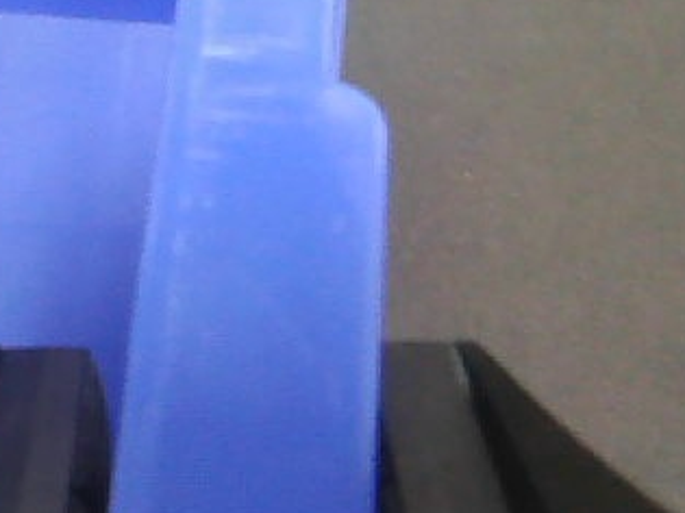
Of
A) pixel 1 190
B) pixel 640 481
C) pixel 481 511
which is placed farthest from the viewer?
pixel 640 481

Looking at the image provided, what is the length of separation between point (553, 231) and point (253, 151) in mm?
440

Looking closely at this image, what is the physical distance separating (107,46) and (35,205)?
0.053m

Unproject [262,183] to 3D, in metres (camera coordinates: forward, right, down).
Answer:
(0.099, -0.007, -0.007)

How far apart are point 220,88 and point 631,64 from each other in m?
0.515

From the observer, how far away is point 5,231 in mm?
278

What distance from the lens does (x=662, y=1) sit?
609 mm

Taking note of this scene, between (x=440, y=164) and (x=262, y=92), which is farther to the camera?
(x=440, y=164)

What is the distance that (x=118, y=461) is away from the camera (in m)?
0.094

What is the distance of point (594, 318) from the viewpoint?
20.00 inches

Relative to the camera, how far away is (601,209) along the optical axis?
1.756 feet

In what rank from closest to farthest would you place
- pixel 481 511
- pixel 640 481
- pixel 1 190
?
pixel 481 511 → pixel 1 190 → pixel 640 481

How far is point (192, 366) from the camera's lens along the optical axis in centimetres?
9.4

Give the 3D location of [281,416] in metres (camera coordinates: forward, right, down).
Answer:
(0.095, -0.005, 0.014)

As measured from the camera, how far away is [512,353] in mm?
499

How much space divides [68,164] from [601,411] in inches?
11.33

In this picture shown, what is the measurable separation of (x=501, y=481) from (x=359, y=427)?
0.040ft

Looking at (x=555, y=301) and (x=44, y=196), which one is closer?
(x=44, y=196)

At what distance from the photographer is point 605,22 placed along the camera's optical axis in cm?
59.6

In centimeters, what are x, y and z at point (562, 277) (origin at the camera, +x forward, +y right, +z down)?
(51.6, 10.0, 0.8)

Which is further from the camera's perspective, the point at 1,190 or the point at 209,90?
the point at 1,190

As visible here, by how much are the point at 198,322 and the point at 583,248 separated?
44.6cm

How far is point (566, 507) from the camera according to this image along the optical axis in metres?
0.086
